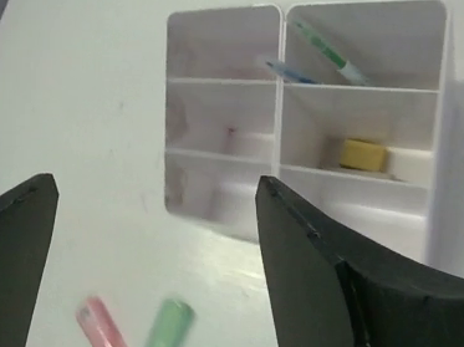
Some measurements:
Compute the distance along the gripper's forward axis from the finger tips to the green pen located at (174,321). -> about 2.3 in
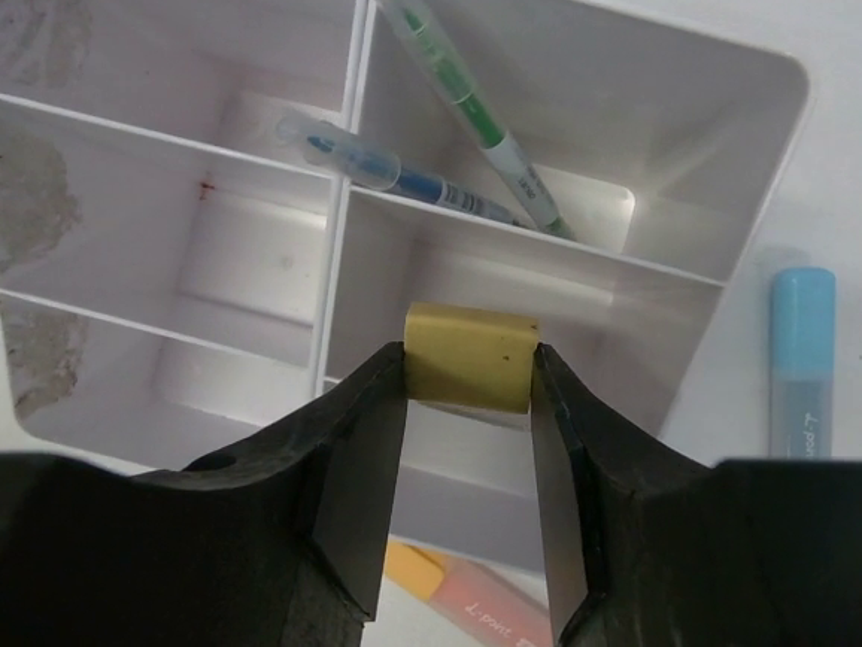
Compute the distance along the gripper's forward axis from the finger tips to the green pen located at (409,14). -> about 1.7 in
